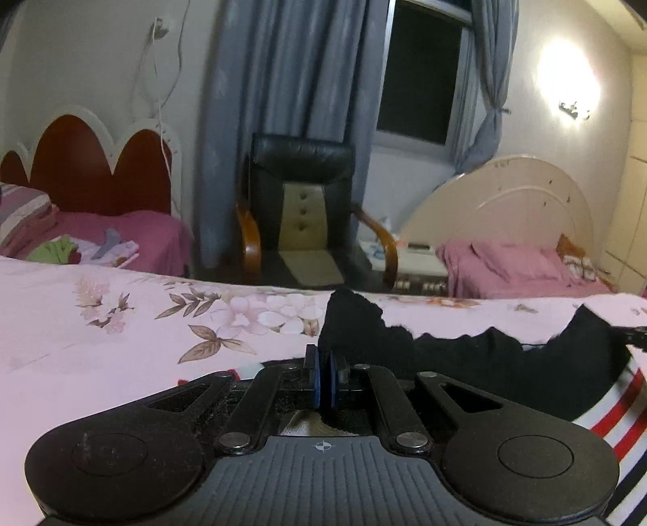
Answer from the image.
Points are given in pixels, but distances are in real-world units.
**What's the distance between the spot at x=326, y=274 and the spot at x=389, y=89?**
0.996 meters

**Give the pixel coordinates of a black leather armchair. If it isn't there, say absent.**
x=299, y=214

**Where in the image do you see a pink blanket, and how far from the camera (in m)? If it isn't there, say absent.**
x=518, y=266, 1.422 meters

